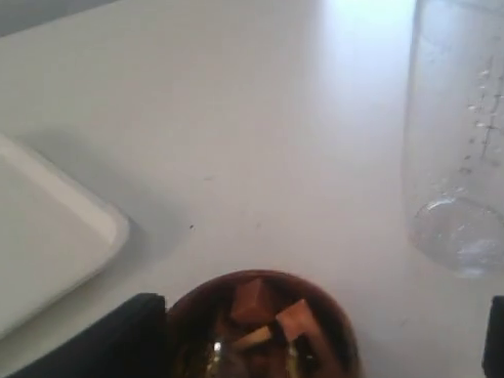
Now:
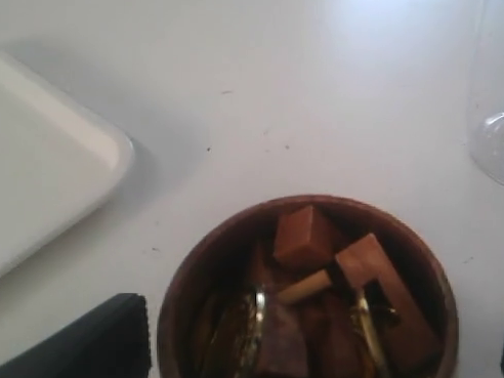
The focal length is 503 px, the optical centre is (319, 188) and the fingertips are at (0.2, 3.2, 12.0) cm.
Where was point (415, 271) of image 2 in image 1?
[333, 328]
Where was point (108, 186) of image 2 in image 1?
[104, 258]
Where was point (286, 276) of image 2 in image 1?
[239, 330]
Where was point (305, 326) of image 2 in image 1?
[251, 367]
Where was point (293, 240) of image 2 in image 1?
[244, 304]
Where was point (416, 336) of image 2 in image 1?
[332, 376]
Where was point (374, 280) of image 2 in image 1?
[303, 334]
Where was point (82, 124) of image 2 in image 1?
[86, 205]
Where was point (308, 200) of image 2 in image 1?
[258, 274]
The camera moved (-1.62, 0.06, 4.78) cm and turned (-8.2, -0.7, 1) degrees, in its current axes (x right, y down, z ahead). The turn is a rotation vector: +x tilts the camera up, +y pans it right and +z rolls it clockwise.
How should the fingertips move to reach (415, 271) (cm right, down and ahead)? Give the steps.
In image 1: (333, 328)
Lens distortion: small
With the camera's turn undone = (333, 328) rotated by (8.2, 0.7, -1) degrees = (340, 253)
Disparity in x = 340 - 415 = -75 px
Pixels from centre = 340 - 319 = 21 px
Depth = (focal length * move right - pixels from centre * move ahead) / disparity = (503 * (-1.62) - 21 * 4.78) / (-75) = (-814.86 - 100.38) / (-75) = -915.24 / (-75) = 12.2 cm
Right of the camera = (x - centre x) * depth / focal length = (415 - 319) * 12.2 / 503 = 2.3 cm
Down from the camera = (y - centre y) * depth / focal length = (271 - 188) * 12.2 / 503 = 2.0 cm
Offset = (right, down, depth) - fingertips = (2.3, 2.0, 12.2) - (0.2, 3.2, 12.0) = (2.1, -1.2, 0.2) cm
Between the fingers? maybe
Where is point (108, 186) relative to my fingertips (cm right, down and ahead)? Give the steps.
In image 1: (104, 258)
Lens distortion: small
With the camera's turn undone = (104, 258) rotated by (8.2, 0.7, -1) degrees = (114, 189)
Disparity in x = 114 - 108 = 6 px, too small to triangulate
Depth by eye ≈ 21.6 cm
Right of the camera = (x - centre x) * depth / focal length = (108 - 319) * 21.6 / 503 = -9.1 cm
Down from the camera = (y - centre y) * depth / focal length = (186 - 188) * 21.6 / 503 = -0.1 cm
Offset = (right, down, depth) - fingertips = (-9.1, -0.1, 21.6) - (0.2, 3.2, 12.0) = (-9.3, -3.3, 9.6) cm
Between the fingers? no
